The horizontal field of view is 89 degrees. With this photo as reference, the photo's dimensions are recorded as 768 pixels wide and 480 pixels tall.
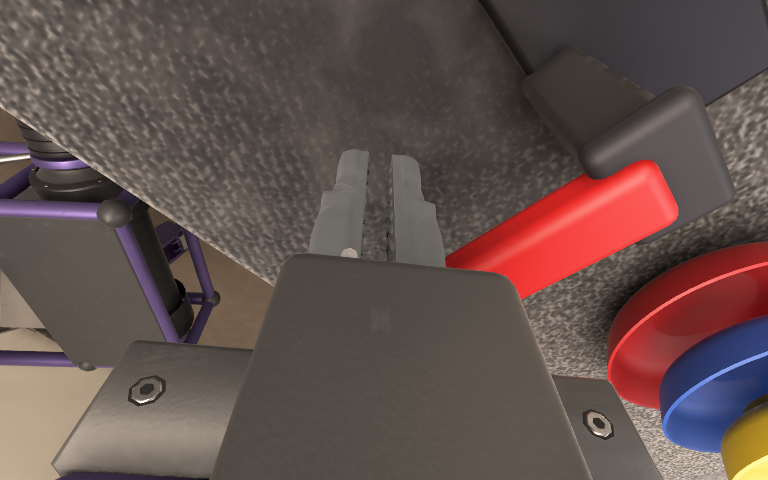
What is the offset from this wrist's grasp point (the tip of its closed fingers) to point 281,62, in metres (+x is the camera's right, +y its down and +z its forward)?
(-0.052, -0.065, 0.042)

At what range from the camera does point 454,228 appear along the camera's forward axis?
27.9 centimetres

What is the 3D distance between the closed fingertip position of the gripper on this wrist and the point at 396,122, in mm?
75

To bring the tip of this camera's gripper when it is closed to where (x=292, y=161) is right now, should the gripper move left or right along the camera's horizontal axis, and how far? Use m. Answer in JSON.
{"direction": "left", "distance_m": 0.055}

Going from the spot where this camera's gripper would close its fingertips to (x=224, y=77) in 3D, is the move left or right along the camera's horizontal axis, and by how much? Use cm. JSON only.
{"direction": "left", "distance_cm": 8.4}

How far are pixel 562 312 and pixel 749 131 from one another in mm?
176

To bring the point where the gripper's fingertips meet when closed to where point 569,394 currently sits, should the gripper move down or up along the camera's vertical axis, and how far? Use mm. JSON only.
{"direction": "down", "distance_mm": 55}

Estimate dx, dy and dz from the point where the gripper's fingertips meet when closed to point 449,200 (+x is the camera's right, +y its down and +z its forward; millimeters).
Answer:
(47, 3, 98)

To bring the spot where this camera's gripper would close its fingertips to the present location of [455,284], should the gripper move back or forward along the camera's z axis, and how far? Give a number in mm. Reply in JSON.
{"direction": "back", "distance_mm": 117}

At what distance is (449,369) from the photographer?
0.127 ft

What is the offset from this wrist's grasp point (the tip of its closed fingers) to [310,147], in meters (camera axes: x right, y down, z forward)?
(-0.043, -0.027, 0.073)

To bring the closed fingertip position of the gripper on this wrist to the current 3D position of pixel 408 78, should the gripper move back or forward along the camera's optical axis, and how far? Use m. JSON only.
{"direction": "forward", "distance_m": 0.048}

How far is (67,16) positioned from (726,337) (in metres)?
0.412

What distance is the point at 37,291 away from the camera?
0.524 meters

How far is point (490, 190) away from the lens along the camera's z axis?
10.20 inches

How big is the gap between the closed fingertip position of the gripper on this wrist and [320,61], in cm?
8.4

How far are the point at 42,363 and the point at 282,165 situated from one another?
2.181 ft

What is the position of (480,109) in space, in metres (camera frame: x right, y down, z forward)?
(0.056, -0.075, 0.225)

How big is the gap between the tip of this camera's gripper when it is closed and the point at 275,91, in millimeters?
94

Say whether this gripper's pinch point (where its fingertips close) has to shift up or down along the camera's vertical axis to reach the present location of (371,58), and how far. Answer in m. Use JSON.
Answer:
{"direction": "up", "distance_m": 0.067}
